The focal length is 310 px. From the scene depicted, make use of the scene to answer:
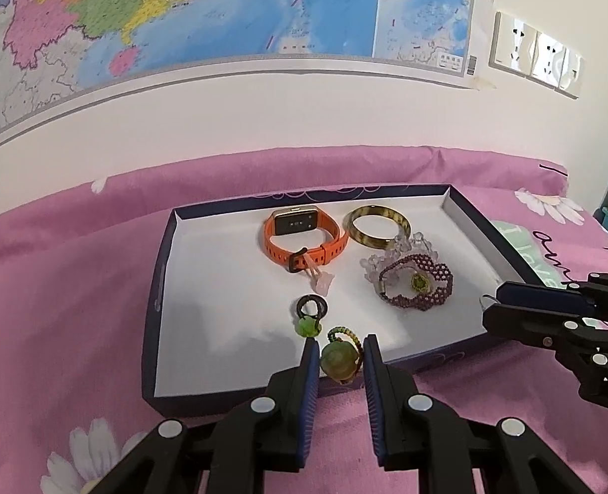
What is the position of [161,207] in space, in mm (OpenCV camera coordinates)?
(-168, -48, 331)

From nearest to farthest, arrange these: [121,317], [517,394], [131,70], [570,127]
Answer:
[517,394]
[121,317]
[131,70]
[570,127]

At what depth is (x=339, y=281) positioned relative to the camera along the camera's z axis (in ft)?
0.789

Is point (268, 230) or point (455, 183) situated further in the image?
point (455, 183)

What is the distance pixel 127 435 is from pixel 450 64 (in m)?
0.490

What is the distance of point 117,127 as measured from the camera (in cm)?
28.7

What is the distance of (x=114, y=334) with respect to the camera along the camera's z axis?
197 millimetres

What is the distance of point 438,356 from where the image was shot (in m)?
0.164

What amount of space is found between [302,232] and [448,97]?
0.273 meters

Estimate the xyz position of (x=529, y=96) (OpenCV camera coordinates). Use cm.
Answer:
(34.9, -25.2, 34.9)

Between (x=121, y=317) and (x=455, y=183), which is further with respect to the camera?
(x=455, y=183)

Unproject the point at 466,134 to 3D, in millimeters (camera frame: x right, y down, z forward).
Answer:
(232, -170, 381)

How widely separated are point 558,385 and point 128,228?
41.1 centimetres

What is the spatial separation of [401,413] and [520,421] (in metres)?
0.034

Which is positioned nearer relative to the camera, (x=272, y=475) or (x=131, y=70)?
(x=272, y=475)

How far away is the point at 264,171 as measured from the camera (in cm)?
34.2

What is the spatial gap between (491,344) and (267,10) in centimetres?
36.9

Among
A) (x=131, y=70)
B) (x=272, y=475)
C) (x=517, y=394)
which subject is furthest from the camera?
(x=131, y=70)

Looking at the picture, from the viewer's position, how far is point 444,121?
365 mm

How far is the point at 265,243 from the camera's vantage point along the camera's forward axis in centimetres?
25.5

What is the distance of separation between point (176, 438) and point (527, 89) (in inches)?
21.96

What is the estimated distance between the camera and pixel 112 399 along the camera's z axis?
156mm

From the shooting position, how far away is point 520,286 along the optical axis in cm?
14.1
